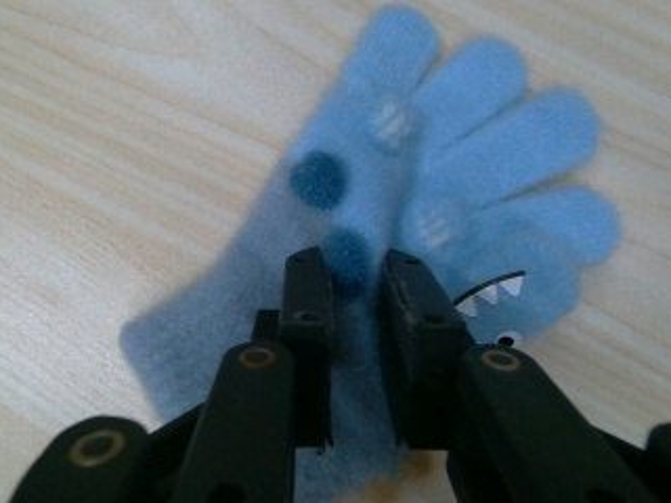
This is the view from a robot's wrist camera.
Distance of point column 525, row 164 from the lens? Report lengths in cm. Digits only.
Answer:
9.5
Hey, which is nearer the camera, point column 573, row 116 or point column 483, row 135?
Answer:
point column 483, row 135
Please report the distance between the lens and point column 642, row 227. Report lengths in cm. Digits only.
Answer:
11.7
